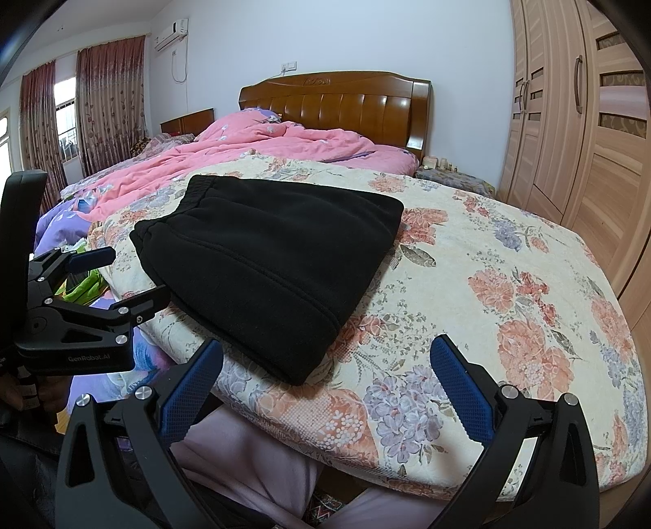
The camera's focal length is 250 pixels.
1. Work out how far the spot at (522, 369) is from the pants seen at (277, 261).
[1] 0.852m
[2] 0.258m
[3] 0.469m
2
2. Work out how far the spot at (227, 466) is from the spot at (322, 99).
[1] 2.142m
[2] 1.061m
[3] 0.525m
1
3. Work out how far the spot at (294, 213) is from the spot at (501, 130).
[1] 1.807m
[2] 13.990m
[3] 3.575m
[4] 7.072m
1
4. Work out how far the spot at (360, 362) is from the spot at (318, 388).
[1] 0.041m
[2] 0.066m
1
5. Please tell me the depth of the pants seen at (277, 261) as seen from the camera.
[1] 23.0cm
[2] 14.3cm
1
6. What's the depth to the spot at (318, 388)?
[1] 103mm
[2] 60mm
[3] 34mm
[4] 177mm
4
